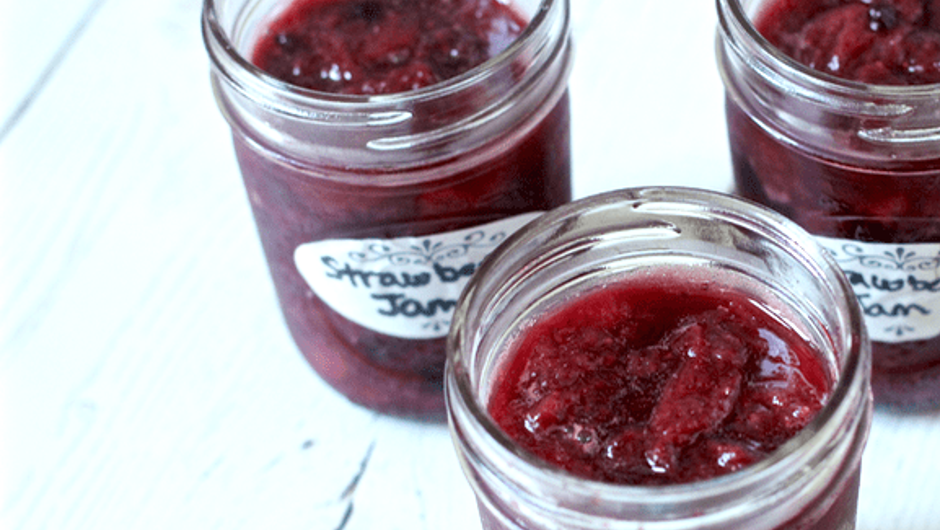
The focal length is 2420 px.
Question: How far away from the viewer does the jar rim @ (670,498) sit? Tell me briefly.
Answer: Roughly 40.7 cm from the viewpoint.

